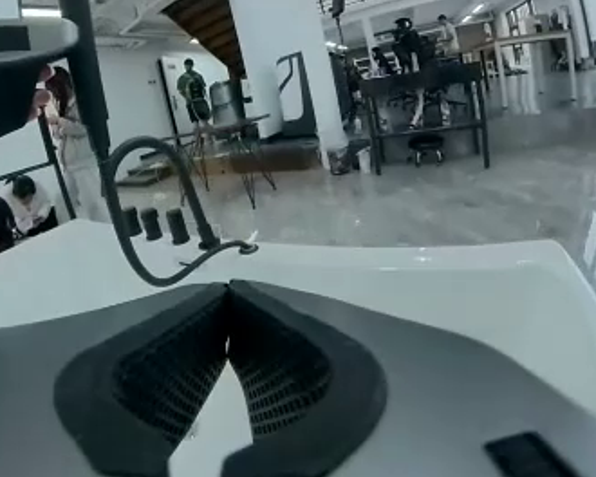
Compute the depth of the surface at 253,62 in camera coordinates. (Unit: metres) Leave out the unit.
=> 2.88
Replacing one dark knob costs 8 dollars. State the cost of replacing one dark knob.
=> 8 dollars
Seen from the camera, which is farther off, the surface at 423,129 or the faucet at 156,214?
=> surface at 423,129
Compute the depth of the surface at 318,94 in camera coordinates. (Unit: metres) Leave out the unit.
=> 2.62
Tell me: the surface at 465,289 or the surface at 159,4, which is nearer the camera?
=> surface at 465,289
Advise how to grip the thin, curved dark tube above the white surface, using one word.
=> Gently
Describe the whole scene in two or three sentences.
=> Dark gripper fingers reach over a glossy white surface with a curved dark tube and three short dark knobs at its far side. Behind it is a large indoor room with a shiny grey floor, desks and a white pillar. Several people are sitting or standing in the background.
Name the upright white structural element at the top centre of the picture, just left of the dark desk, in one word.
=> Pillar
